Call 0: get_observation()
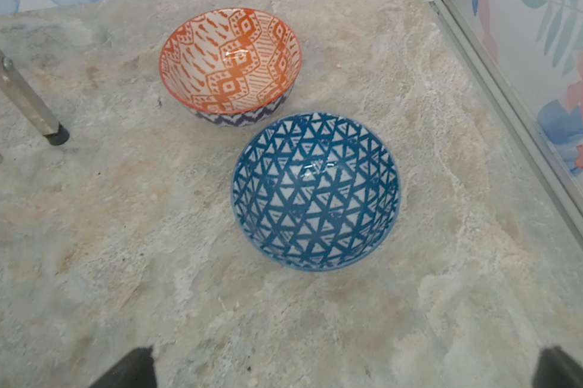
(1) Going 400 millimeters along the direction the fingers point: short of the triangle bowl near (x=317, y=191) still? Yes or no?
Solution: No
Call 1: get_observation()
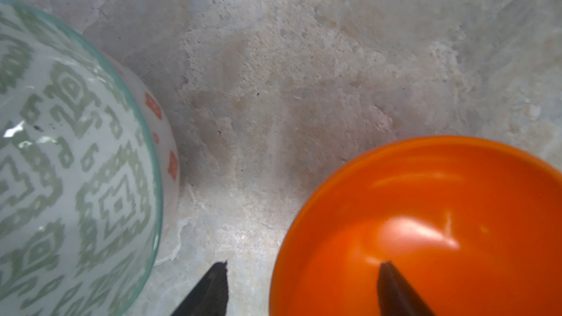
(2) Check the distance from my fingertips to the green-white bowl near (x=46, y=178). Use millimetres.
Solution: I estimate 141 millimeters.
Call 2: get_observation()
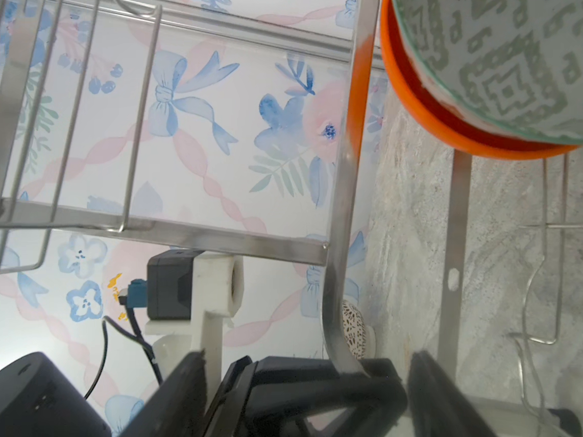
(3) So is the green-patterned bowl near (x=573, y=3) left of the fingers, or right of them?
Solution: Right!
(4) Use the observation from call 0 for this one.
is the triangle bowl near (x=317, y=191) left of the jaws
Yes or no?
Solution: Yes
